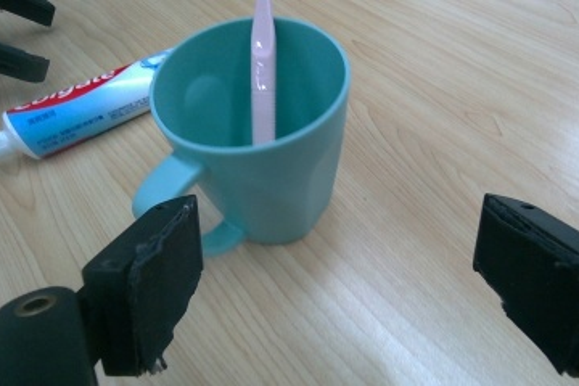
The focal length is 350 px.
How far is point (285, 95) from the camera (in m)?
0.206
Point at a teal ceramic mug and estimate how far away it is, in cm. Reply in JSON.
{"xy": [267, 180], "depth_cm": 14.7}
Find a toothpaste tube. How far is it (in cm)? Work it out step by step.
Pixel: (63, 118)
Edges: (69, 88), (88, 138)
Size in the image = sqrt((88 - 69)^2 + (138 - 88)^2) = 53 px
Real size ≈ 3.7 cm
Depth = focal length * real size / size in the image = 350 * 3.7 / 53 = 24.4 cm
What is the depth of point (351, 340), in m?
0.185
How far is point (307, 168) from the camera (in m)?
0.152
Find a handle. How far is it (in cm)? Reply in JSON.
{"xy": [177, 172], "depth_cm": 13.6}
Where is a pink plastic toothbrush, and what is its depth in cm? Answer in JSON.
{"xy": [262, 24], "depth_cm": 16.7}
